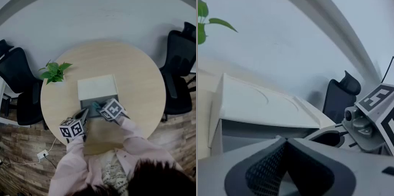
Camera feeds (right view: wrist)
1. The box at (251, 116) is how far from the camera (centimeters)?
17.4 cm
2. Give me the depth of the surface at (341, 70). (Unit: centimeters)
120.4 cm
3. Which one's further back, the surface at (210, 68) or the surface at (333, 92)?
the surface at (333, 92)
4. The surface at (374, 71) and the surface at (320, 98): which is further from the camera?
the surface at (374, 71)
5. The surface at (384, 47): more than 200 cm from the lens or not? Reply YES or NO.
NO
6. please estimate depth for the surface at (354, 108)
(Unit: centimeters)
17.5 cm
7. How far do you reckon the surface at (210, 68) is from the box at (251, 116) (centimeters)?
38.3 cm
